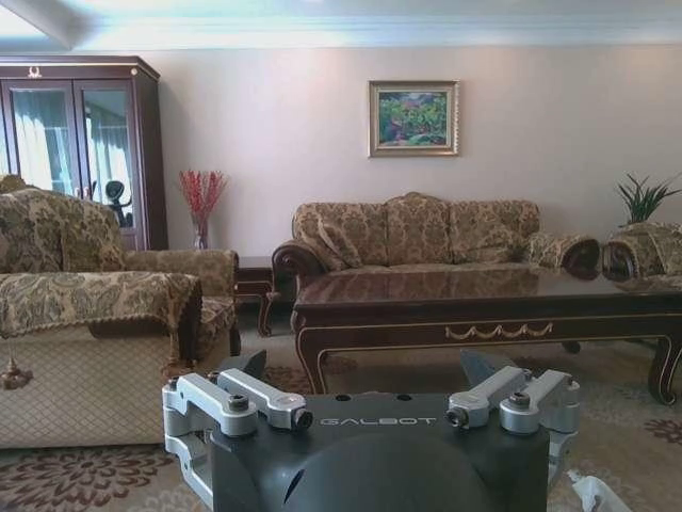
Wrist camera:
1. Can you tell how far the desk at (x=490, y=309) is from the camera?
1.70 metres.
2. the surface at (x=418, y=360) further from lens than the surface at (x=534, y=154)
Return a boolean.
False
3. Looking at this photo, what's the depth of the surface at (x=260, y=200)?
3.65 metres.
